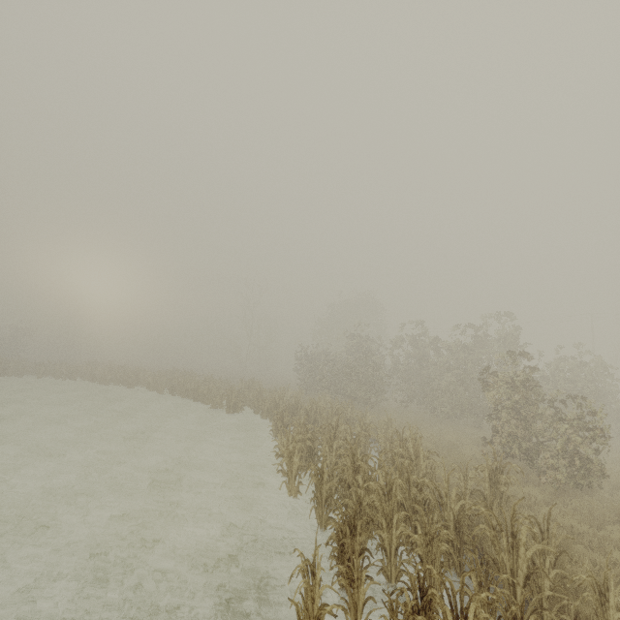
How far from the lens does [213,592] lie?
223 inches

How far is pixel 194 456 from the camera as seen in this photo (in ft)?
42.3

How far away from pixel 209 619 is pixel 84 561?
3187mm

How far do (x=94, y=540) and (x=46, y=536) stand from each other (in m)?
1.10

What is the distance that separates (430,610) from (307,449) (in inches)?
293

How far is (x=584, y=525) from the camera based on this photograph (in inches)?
291

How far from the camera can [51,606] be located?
17.0 feet

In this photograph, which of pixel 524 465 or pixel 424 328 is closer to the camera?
pixel 524 465

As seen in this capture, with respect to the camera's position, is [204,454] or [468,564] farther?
[204,454]

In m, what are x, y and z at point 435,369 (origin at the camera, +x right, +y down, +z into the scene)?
(8.66, 4.11, 21.41)

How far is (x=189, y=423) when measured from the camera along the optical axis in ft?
60.5

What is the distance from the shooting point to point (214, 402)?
68.2 ft

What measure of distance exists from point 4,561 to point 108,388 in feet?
83.3

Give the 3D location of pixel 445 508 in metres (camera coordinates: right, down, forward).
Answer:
(2.81, 4.12, 6.45)

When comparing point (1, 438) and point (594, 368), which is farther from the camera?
point (594, 368)

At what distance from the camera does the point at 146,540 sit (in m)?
7.15

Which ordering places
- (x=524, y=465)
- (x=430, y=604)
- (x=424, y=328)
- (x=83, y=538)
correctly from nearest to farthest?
(x=430, y=604)
(x=83, y=538)
(x=524, y=465)
(x=424, y=328)

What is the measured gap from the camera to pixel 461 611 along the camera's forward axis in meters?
3.50

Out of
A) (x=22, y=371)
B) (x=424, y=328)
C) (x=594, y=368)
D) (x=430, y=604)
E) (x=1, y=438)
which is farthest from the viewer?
(x=22, y=371)

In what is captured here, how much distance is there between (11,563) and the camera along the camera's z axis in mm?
6094

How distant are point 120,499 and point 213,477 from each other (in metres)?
2.94
